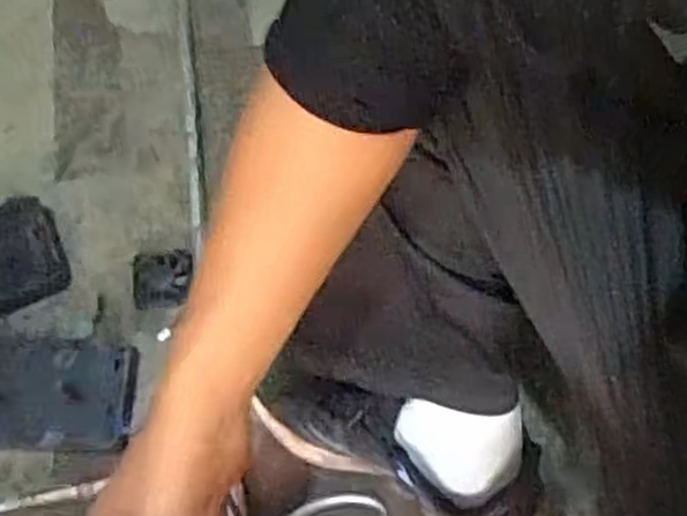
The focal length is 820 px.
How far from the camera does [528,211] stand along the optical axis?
43.5 centimetres

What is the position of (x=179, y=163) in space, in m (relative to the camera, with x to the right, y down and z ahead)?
(-0.155, -0.090, 0.789)

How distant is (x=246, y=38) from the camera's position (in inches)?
34.91

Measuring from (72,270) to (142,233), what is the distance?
6.9cm

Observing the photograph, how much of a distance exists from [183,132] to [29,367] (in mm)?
259

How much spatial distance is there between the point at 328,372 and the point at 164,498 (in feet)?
0.57

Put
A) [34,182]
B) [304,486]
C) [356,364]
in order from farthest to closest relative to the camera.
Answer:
[34,182], [304,486], [356,364]

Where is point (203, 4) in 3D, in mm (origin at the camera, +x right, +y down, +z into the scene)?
(-150, -273, 896)

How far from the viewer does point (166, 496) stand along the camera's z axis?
1.368 feet

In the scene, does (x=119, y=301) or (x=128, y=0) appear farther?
(x=128, y=0)

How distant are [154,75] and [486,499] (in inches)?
21.20

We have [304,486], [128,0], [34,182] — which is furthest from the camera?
[128,0]

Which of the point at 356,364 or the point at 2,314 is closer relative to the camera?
the point at 356,364

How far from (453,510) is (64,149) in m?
0.50

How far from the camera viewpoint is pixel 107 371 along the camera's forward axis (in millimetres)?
694

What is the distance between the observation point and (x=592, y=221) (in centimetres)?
43.1

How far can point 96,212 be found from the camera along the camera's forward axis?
77.9cm

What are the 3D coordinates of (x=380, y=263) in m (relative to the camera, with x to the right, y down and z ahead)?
(0.023, 0.004, 0.512)

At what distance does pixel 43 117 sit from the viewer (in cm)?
82.8

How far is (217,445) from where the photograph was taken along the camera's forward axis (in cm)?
42.9

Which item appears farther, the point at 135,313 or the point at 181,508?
the point at 135,313

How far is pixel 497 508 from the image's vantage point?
1.842 ft

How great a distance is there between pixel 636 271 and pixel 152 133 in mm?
526
